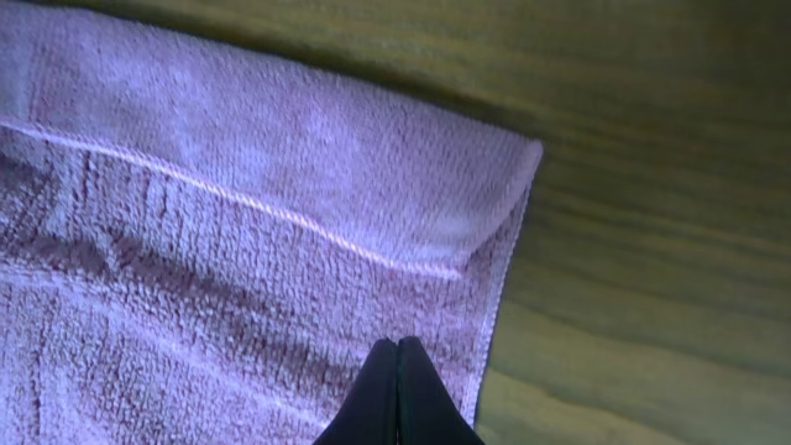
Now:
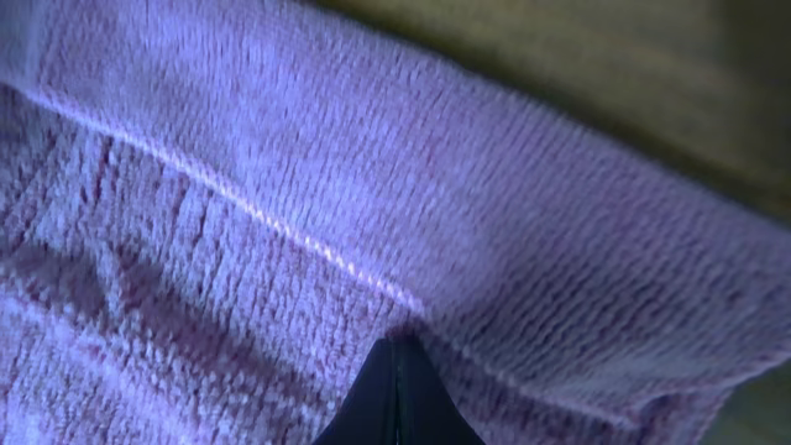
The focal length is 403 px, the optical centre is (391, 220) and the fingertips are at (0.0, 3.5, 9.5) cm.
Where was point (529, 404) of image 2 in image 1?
[401, 279]
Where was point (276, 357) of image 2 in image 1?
[230, 283]
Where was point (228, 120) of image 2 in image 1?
[170, 125]
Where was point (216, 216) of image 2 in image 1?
[174, 193]
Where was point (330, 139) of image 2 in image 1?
[235, 123]
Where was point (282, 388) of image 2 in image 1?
[236, 302]
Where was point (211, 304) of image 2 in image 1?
[181, 255]
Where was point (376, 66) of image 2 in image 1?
[254, 73]
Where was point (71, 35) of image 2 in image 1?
[48, 84]
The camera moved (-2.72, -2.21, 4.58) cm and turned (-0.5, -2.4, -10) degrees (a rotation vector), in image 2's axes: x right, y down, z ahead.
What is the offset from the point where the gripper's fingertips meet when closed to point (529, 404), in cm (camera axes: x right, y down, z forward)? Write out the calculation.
Same point in image 1: (401, 279)
Lens distortion: small
With the camera's turn undone = (401, 279) rotated by (0.5, 2.4, 10) degrees = (408, 278)
Parallax in y = 278 - 404 = -126 px
Pixels from centre = 278 - 220 = 58 px
Depth = (focal length * move down - pixels from centre * move ahead) / parallax = (403 * (-2.21) - 58 * 4.58) / (-126) = (-890.63 - 265.64) / (-126) = -1156.27 / (-126) = 9.2 cm
Right of the camera = (x - centre x) * depth / focal length = (529 - 391) * 9.2 / 403 = 3.2 cm
Down from the camera = (y - centre y) * depth / focal length = (404 - 220) * 9.2 / 403 = 4.2 cm
From the fingertips = (right, down, depth) - fingertips = (3.2, 4.2, 9.2) - (0.0, 3.5, 9.5) = (3.2, 0.7, -0.3) cm
If I closed now, would that point be between the fingertips? maybe
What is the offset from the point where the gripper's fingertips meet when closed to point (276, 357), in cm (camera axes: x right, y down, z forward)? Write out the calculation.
Same point in image 1: (230, 283)
Lens distortion: small
With the camera's turn undone = (230, 283) rotated by (0.5, 2.4, 10) degrees = (241, 251)
Parallax in y = 251 - 357 = -106 px
Pixels from centre = 251 - 220 = 31 px
Depth = (focal length * move down - pixels from centre * move ahead) / parallax = (403 * (-2.21) - 31 * 4.58) / (-106) = (-890.63 - 141.98) / (-106) = -1032.61 / (-106) = 9.7 cm
Right of the camera = (x - centre x) * depth / focal length = (276 - 391) * 9.7 / 403 = -2.8 cm
Down from the camera = (y - centre y) * depth / focal length = (357 - 220) * 9.7 / 403 = 3.3 cm
From the fingertips = (right, down, depth) - fingertips = (-2.8, 3.3, 9.7) - (0.0, 3.5, 9.5) = (-2.8, -0.2, 0.2) cm
If I closed now, would that point be between the fingertips? maybe
